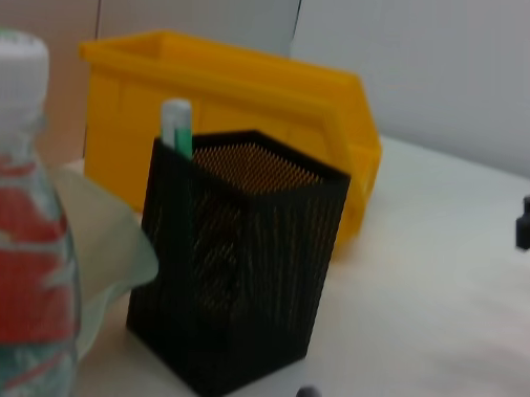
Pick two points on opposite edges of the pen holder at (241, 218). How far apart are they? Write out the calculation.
Physical size ~ 8.8 cm
Edges: (154, 246), (322, 286)
Apparent size = sqrt((322 - 154)**2 + (286 - 246)**2) = 173 px
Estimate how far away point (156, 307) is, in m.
0.32
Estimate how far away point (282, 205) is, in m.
0.28
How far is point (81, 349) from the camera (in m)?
0.24
